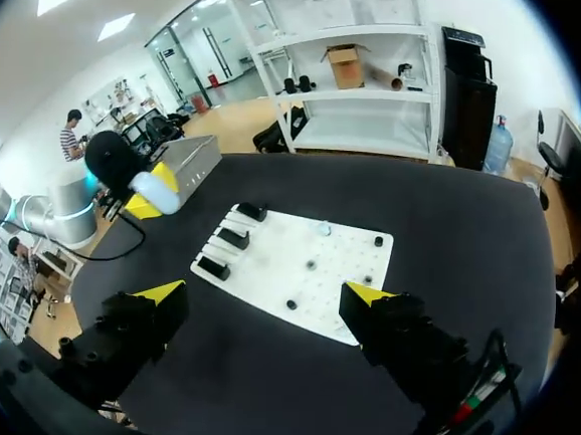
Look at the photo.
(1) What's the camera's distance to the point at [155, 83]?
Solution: 319.4 centimetres
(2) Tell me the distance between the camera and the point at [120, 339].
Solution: 4.4 centimetres
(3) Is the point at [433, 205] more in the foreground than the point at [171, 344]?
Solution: no
